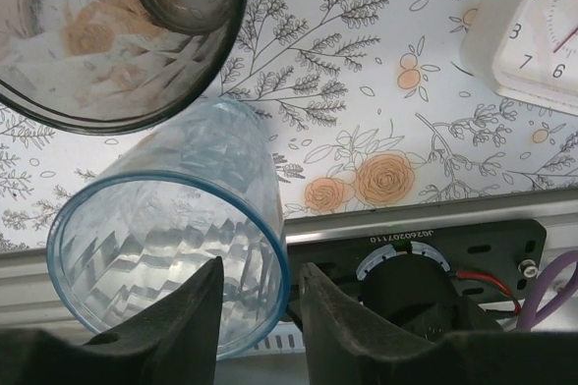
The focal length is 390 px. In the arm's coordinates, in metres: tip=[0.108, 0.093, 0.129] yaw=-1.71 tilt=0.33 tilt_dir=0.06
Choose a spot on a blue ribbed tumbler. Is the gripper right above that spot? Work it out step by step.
Blue ribbed tumbler: at (165, 251)
Going straight down, the gripper lands at: (276, 154)
Gap right in the image ≈ -0.048 m
Gap up in the image ≈ -0.013 m
Image right, in the arm's axes = (cos(yaw), sin(yaw)) = (cos(-1.71), sin(-1.71)) = (-0.139, -0.990)
Image up, in the arm's axes = (-sin(yaw), cos(yaw)) = (0.990, -0.139)
Move = gap right * image right + gap up * image up = -0.048 * (-0.139, -0.990) + (-0.013) * (0.990, -0.139) = (-0.006, 0.049) m
Goal = tip + move = (0.108, 0.093) + (-0.006, 0.049) = (0.102, 0.142) m
Length of the move = sqrt((-0.006)^2 + 0.049^2) = 0.049 m
Lined up (within 0.02 m)? 0.049 >= 0.02, so no
